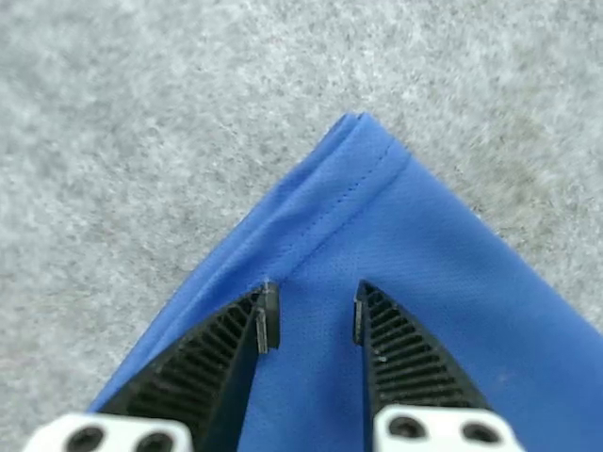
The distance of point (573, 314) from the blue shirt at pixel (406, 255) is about 2.2 inches.
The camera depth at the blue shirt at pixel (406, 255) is 5.2 inches.
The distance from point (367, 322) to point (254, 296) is 1.3 inches.
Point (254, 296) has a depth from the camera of 4.7 inches.
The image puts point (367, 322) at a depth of 4.2 inches.
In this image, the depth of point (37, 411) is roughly 4.9 inches.
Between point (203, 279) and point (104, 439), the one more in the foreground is point (104, 439).
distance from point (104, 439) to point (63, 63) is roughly 4.1 inches
